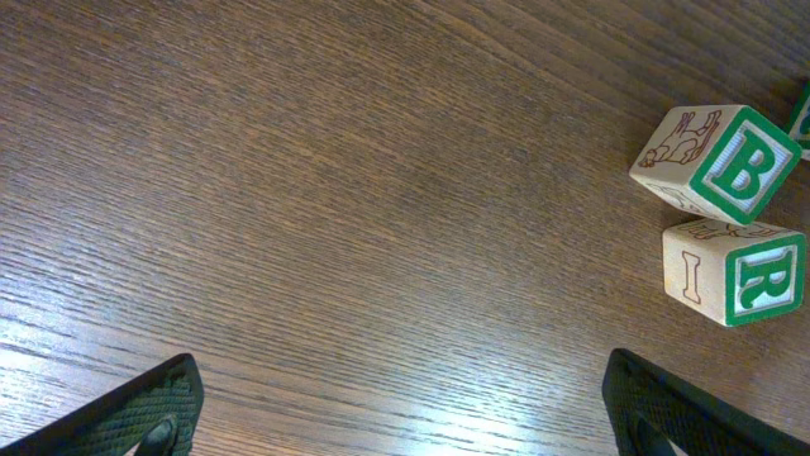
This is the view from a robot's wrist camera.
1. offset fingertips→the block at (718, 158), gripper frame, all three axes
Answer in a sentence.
Move 10.0 cm right, 3.5 cm up and 5.6 cm forward.
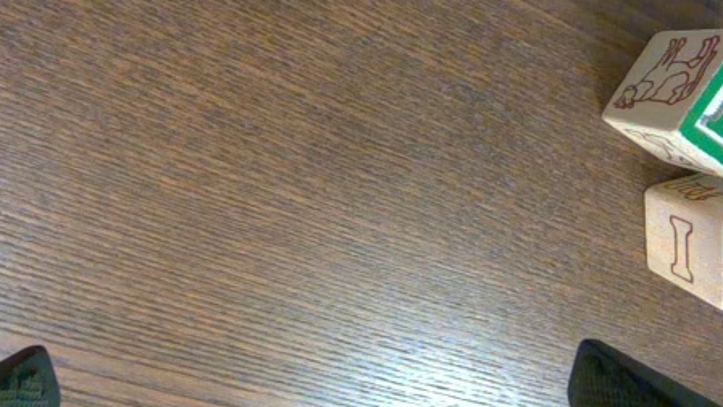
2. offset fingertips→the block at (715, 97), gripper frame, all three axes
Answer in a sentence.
Move 10.0 cm right, 3.5 cm up and 5.6 cm forward.
